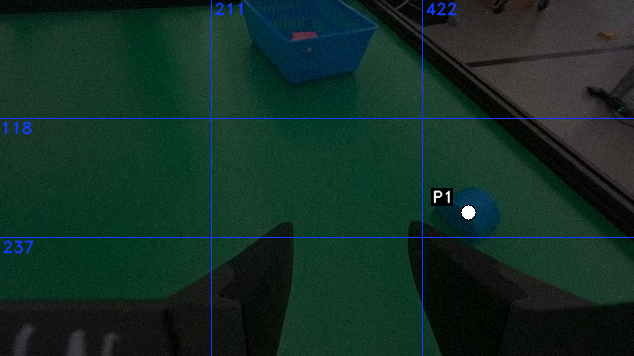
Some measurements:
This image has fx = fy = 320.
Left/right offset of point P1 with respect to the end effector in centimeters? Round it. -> 10cm to the right.
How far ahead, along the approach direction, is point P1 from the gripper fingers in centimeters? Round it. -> 11cm.
